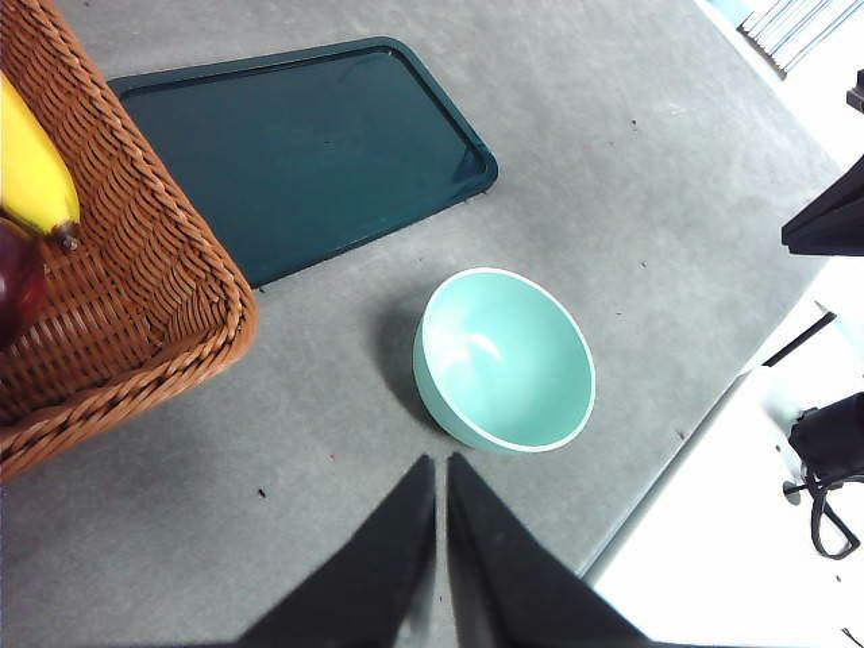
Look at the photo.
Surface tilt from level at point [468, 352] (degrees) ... 2
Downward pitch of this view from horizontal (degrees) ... 52
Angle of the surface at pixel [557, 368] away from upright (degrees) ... 35
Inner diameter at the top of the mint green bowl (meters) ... 0.117
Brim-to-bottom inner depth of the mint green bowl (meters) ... 0.047
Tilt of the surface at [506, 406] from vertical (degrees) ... 64
